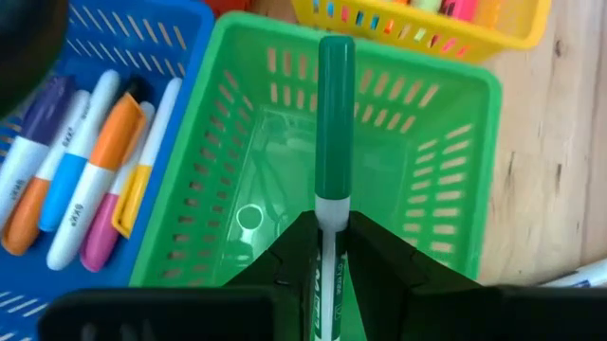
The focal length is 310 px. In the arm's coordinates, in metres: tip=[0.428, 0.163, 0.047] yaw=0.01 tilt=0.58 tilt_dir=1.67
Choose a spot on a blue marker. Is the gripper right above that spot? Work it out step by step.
Blue marker: at (79, 151)
Spot straight below the gripper: (333, 227)
Error right in the image ≈ -0.126 m
Error up in the image ≈ 0.039 m
Image right, in the arm's axes = (cos(yaw), sin(yaw)) = (cos(0.01), sin(0.01)) = (1.000, 0.010)
Image up, in the arm's axes = (-sin(yaw), cos(yaw)) = (-0.010, 1.000)
Move = error right × image right + error up × image up = -0.126 × (1.000, 0.010) + 0.039 × (-0.010, 1.000) = (-0.126, 0.038) m
Target = tip + move = (0.428, 0.163) + (-0.126, 0.038) = (0.302, 0.201) m
Length of the move = √((-0.126)² + 0.038²) = 0.132 m
Lined up (within 0.02 m)? 0.132 ≥ 0.02, so no
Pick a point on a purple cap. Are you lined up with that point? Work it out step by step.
Purple cap: at (45, 114)
Spot straight below the gripper: (333, 227)
Error right in the image ≈ -0.142 m
Error up in the image ≈ 0.058 m
Image right, in the arm's axes = (cos(yaw), sin(yaw)) = (cos(0.01), sin(0.01)) = (1.000, 0.010)
Image up, in the arm's axes = (-sin(yaw), cos(yaw)) = (-0.010, 1.000)
Move = error right × image right + error up × image up = -0.142 × (1.000, 0.010) + 0.058 × (-0.010, 1.000) = (-0.143, 0.057) m
Target = tip + move = (0.428, 0.163) + (-0.143, 0.057) = (0.285, 0.220) m
Length of the move = √((-0.143)² + 0.057²) = 0.154 m
Lined up (within 0.02 m)? 0.154 ≥ 0.02, so no
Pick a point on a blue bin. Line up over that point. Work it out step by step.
Blue bin: at (142, 38)
Spot straight below the gripper: (333, 227)
Error right in the image ≈ -0.088 m
Error up in the image ≈ 0.089 m
Image right, in the arm's axes = (cos(yaw), sin(yaw)) = (cos(0.01), sin(0.01)) = (1.000, 0.010)
Image up, in the arm's axes = (-sin(yaw), cos(yaw)) = (-0.010, 1.000)
Move = error right × image right + error up × image up = -0.088 × (1.000, 0.010) + 0.089 × (-0.010, 1.000) = (-0.089, 0.088) m
Target = tip + move = (0.428, 0.163) + (-0.089, 0.088) = (0.339, 0.251) m
Length of the move = √((-0.089)² + 0.088²) = 0.125 m
Lined up to begin with (within 0.02 m)? 0.125 ≥ 0.02, so no
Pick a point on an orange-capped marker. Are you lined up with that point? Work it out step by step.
Orange-capped marker: at (123, 127)
Spot straight below the gripper: (333, 227)
Error right in the image ≈ -0.100 m
Error up in the image ≈ 0.049 m
Image right, in the arm's axes = (cos(yaw), sin(yaw)) = (cos(0.01), sin(0.01)) = (1.000, 0.010)
Image up, in the arm's axes = (-sin(yaw), cos(yaw)) = (-0.010, 1.000)
Move = error right × image right + error up × image up = -0.100 × (1.000, 0.010) + 0.049 × (-0.010, 1.000) = (-0.100, 0.048) m
Target = tip + move = (0.428, 0.163) + (-0.100, 0.048) = (0.328, 0.211) m
Length of the move = √((-0.100)² + 0.048²) = 0.111 m
Lined up (within 0.02 m)? 0.111 ≥ 0.02, so no
